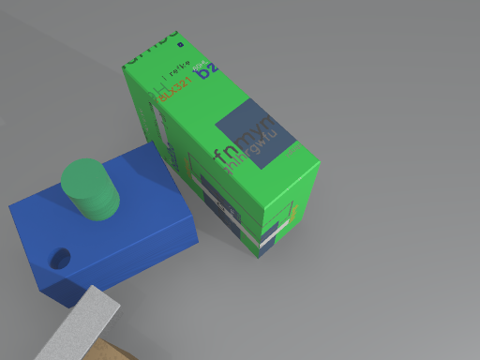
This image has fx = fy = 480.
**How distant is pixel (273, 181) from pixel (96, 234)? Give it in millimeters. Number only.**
101

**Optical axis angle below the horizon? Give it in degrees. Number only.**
65

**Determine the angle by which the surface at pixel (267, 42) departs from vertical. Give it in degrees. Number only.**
90

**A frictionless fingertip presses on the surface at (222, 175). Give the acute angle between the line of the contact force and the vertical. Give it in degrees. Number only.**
89

